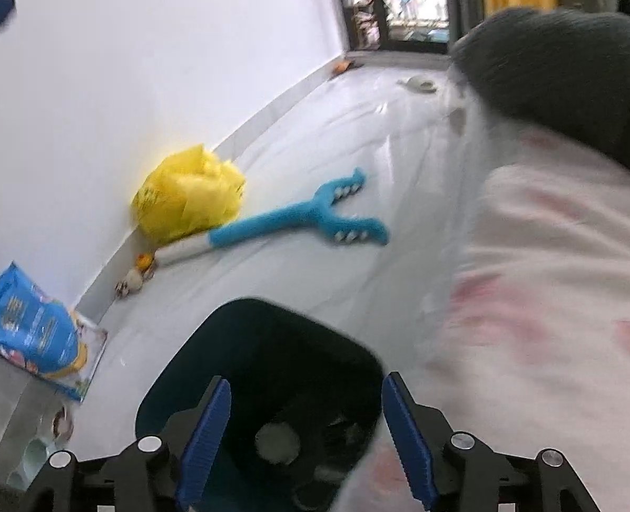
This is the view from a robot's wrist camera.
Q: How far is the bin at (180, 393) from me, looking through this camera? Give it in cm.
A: 33.1 centimeters
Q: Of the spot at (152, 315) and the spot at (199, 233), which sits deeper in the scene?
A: the spot at (199, 233)
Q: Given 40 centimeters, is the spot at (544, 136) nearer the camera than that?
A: yep
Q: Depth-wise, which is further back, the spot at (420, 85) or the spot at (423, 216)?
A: the spot at (420, 85)
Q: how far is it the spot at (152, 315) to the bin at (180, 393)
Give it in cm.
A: 48.8 centimeters
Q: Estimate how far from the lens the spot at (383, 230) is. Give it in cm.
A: 75.8 centimeters
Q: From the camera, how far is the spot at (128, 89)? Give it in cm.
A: 73.3 centimeters
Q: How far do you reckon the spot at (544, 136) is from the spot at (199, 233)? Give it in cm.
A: 82.9 centimeters
